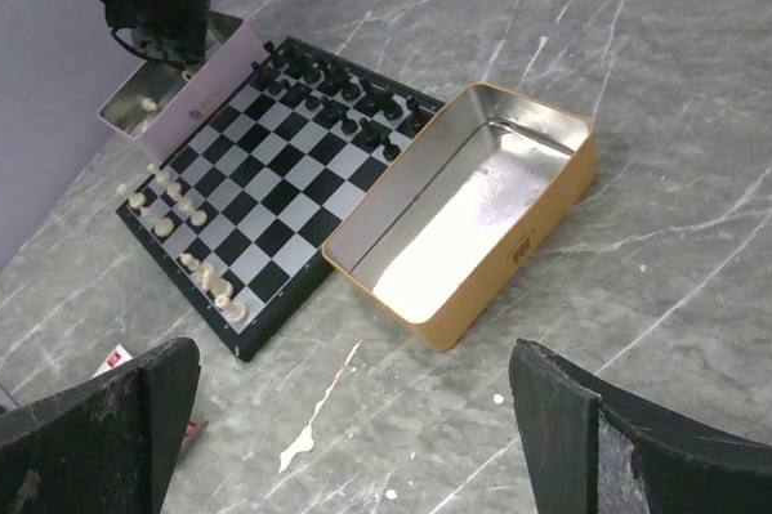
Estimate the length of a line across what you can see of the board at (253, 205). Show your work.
Real size ~ 27.8 cm
Edges: (179, 287), (374, 74)
Size in pixels = sqrt((374 - 179)**2 + (287 - 74)**2) = 289 px
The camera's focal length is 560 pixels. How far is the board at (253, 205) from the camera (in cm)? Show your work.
Distance = focal length * real size / size in pixels = 560 * 27.8 / 289 = 53.9 cm
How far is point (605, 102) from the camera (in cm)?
44.7
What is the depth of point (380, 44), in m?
0.60
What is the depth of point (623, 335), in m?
0.36
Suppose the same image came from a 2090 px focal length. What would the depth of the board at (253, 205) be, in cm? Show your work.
Distance = focal length * real size / size in pixels = 2090 * 27.8 / 289 = 201.0 cm
